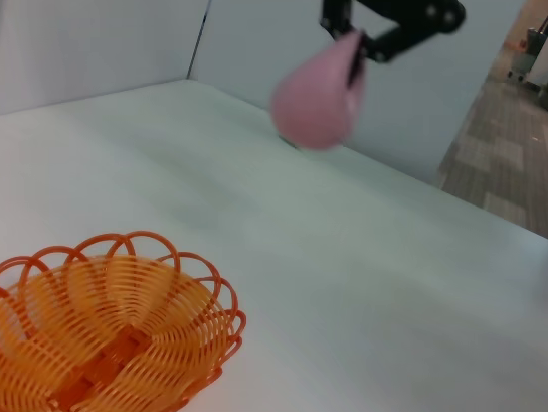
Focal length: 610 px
- point (356, 383) minus point (48, 354) depth (inches): 3.4
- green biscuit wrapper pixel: Not in the image
- basket (x, y): (93, 340)
- measured distance point (475, 292) to point (202, 189) (inches): 10.8
